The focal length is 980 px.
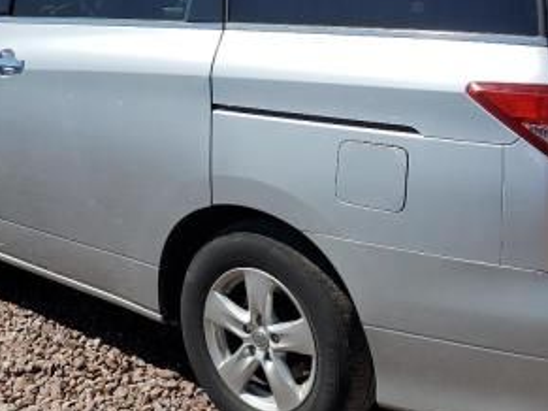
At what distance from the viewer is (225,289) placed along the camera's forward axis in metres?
3.18

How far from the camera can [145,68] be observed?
10.5 feet

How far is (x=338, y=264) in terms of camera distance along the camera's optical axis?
278cm

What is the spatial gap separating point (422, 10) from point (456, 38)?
146mm

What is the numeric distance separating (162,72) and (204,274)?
662 millimetres

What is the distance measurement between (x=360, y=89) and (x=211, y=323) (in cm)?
102

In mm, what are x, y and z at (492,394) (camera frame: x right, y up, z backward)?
(586, -506, -2657)

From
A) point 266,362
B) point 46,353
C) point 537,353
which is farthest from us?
point 46,353

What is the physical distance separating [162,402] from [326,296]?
0.97 meters

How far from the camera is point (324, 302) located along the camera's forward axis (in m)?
2.86

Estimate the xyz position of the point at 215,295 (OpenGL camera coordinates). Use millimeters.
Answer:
(-188, -288, -3196)

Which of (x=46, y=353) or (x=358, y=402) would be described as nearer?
(x=358, y=402)

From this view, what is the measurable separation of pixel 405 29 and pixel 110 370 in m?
1.86

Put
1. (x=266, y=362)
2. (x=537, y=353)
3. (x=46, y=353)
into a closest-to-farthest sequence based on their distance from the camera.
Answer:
(x=537, y=353) < (x=266, y=362) < (x=46, y=353)

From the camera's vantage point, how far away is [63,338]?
405 centimetres

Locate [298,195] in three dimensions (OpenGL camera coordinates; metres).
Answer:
(0.07, 0.03, -2.80)

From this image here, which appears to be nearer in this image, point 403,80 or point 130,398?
point 403,80

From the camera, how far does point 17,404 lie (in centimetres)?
356

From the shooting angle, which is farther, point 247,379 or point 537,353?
point 247,379

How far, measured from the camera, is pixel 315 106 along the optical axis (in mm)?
2735

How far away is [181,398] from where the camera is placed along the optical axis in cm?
355

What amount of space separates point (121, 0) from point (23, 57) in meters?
0.47

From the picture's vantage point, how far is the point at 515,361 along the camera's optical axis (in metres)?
2.57
